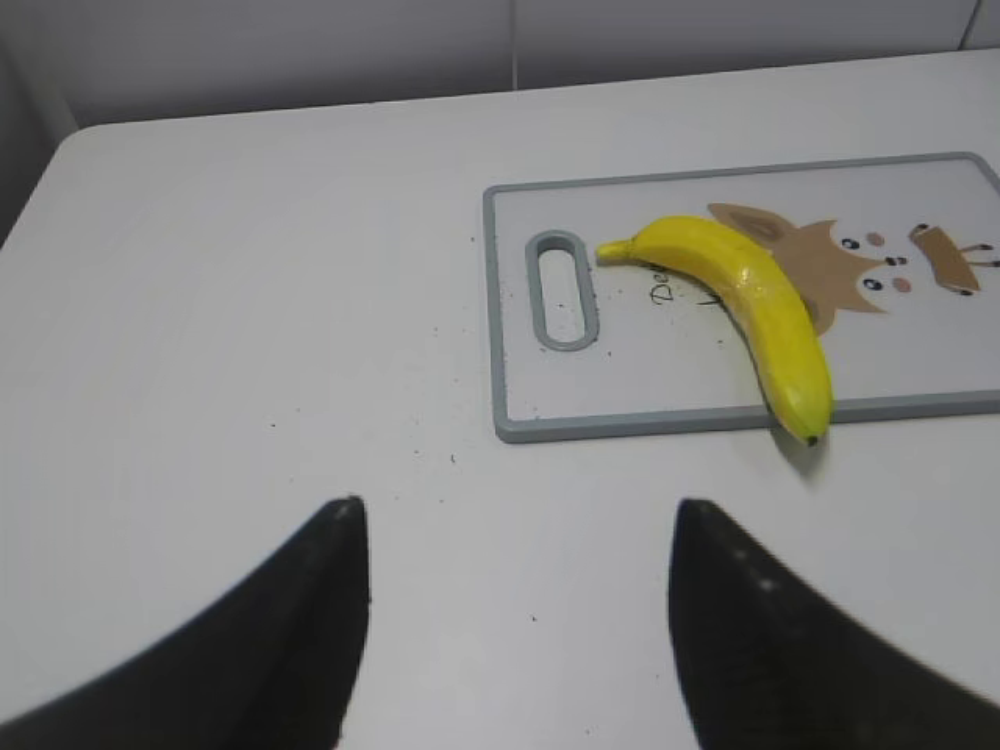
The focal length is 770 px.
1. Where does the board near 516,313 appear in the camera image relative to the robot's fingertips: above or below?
above
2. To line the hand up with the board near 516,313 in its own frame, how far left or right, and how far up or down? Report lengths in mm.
right 5 mm, down 83 mm
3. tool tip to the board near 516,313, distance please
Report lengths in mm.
approximately 377 mm
